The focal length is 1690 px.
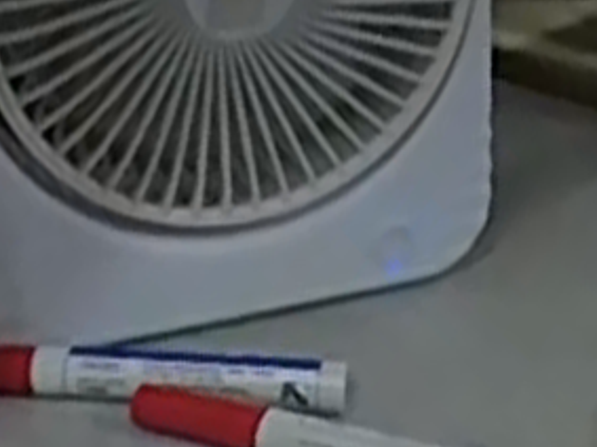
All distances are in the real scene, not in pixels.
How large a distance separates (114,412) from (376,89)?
139mm

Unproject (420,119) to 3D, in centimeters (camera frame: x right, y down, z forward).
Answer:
(4.3, -3.7, 59.4)

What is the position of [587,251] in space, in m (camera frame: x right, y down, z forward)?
(0.109, 0.011, 0.634)

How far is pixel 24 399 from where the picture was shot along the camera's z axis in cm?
56.1

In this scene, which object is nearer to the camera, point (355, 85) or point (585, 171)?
point (355, 85)

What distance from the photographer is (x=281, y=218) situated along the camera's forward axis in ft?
1.928

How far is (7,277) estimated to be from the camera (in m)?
0.561

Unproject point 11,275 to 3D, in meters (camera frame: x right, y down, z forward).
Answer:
(-0.091, 0.016, 0.561)

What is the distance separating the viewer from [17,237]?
558 mm

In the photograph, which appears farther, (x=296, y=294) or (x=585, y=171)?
(x=585, y=171)

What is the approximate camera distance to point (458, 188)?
0.610 metres

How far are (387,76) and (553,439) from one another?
0.451ft

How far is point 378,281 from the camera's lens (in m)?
0.609

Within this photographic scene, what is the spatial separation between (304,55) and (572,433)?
15.5 centimetres

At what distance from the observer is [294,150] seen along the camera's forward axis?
583mm

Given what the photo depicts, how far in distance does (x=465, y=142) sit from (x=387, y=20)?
5.2 cm

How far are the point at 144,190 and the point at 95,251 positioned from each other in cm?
2.5

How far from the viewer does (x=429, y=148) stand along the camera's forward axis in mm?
601

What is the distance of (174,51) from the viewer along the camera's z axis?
0.554 m

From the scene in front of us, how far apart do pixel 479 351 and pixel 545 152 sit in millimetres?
136
